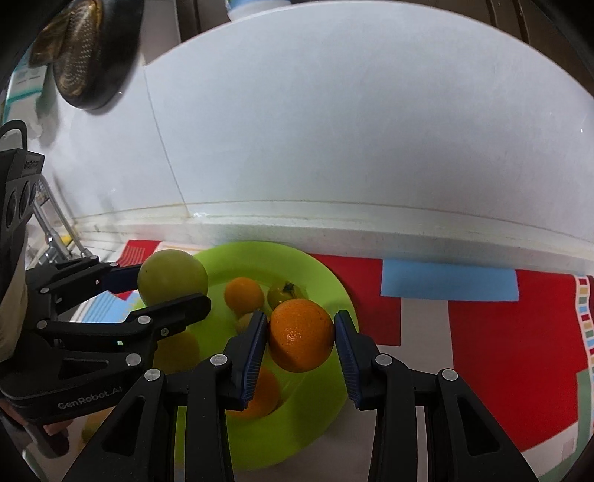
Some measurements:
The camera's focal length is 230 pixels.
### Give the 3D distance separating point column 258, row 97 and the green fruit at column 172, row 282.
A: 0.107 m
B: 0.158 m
B: 0.158 m

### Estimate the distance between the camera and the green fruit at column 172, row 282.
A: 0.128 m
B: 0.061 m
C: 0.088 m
A: 0.128 m

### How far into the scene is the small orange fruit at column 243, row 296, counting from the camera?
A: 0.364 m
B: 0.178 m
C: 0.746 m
B: 0.178 m

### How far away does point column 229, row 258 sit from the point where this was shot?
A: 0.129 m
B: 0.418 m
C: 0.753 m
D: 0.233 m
D: 0.233 m

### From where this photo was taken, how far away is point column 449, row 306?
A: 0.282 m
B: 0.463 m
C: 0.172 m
C: 0.172 m

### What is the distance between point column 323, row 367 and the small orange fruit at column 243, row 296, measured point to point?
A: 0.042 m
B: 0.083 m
B: 0.083 m

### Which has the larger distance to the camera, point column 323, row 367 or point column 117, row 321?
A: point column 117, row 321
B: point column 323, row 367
A: point column 117, row 321

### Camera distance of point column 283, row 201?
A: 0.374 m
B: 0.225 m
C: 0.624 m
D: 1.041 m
B: 0.225 m

